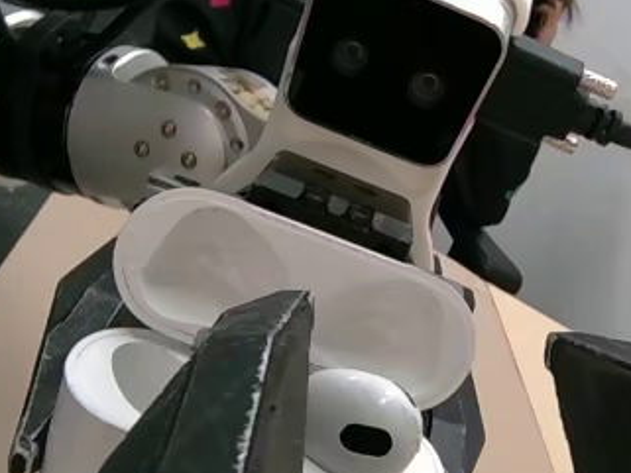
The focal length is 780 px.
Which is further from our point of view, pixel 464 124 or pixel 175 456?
pixel 464 124

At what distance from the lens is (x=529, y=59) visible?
16.8 centimetres

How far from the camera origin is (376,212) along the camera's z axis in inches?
6.68

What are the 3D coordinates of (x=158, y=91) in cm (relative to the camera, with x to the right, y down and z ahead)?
(-5.1, -4.8, 26.5)

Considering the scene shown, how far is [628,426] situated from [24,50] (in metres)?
0.26

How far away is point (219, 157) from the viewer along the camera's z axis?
0.26 m

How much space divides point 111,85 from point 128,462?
225 mm

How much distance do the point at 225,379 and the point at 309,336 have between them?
0.04 metres

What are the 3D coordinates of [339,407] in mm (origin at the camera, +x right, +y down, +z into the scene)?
(3, 24, 108)

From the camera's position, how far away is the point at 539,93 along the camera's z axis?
0.564 ft

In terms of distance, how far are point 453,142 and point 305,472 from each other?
8.6 centimetres

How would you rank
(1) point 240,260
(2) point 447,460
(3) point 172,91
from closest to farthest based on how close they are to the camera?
1. (1) point 240,260
2. (2) point 447,460
3. (3) point 172,91

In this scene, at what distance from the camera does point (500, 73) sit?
0.563ft

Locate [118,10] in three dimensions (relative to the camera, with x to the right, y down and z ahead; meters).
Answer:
(-0.070, -0.081, 0.291)

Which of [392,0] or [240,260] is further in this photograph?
[392,0]

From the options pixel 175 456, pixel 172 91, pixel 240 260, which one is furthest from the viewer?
pixel 172 91

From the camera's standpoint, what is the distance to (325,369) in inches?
4.44

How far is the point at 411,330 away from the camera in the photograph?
116 mm

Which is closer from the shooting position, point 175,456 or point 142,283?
point 175,456

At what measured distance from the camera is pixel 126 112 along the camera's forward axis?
0.27m

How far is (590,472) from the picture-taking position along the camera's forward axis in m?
0.09

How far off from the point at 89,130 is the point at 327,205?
0.14 m
